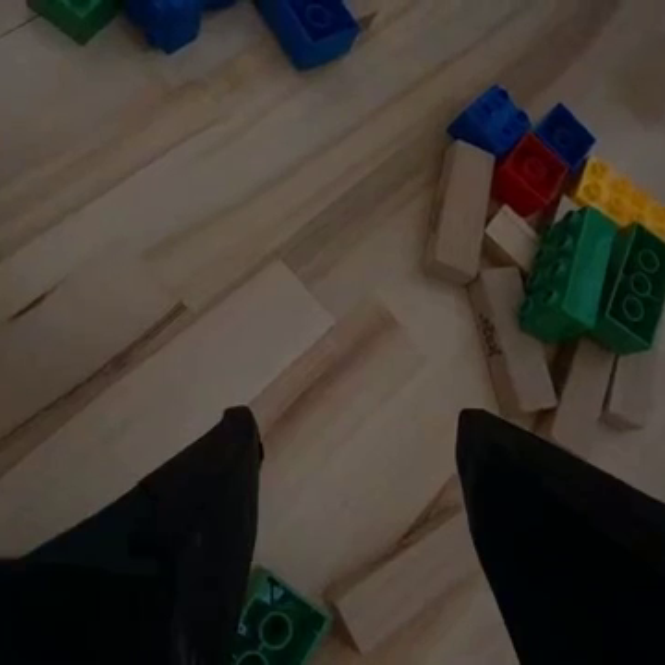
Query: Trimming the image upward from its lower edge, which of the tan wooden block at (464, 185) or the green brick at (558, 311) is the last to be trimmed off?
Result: the tan wooden block
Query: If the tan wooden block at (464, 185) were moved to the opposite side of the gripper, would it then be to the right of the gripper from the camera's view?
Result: no
